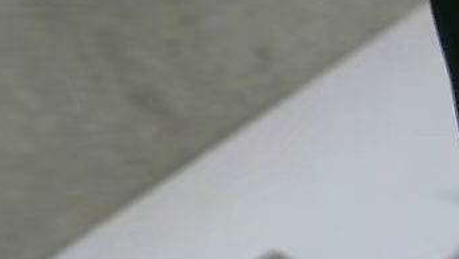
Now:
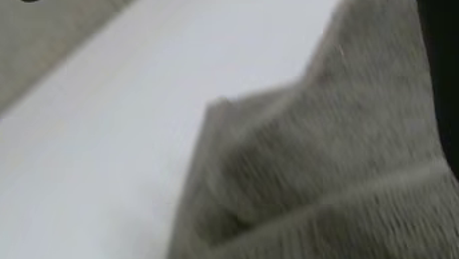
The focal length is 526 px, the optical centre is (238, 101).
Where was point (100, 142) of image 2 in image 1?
out of view
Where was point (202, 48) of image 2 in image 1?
[230, 246]
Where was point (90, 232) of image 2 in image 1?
out of view
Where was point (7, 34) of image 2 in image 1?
[47, 196]
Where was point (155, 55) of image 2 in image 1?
[184, 243]
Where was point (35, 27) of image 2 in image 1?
[75, 192]
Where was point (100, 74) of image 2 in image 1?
[127, 252]
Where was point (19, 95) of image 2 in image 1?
[46, 258]
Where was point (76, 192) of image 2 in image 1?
out of view
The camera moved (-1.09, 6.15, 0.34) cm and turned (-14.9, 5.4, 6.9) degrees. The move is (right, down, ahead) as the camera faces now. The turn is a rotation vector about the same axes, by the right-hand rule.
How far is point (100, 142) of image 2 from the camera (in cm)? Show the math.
In image 1: out of view, so can't triangulate
Depth by eye ≈ 48.7 cm
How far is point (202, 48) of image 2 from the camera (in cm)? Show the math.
In image 1: (230, 246)
Lens distortion: small
Corrected for the turn = (230, 246) rotated by (14.9, -5.4, -6.9) degrees = (190, 109)
Parallax in y = 109 - 48 = 61 px
Pixels from centre = 109 - 101 = 8 px
Depth = (focal length · move down - pixels from centre · move ahead) / parallax = (526 · 6.15 - 8 · 0.34) / 61 = (3234.9 - 2.72) / 61 = 3232.18 / 61 = 53.0 cm
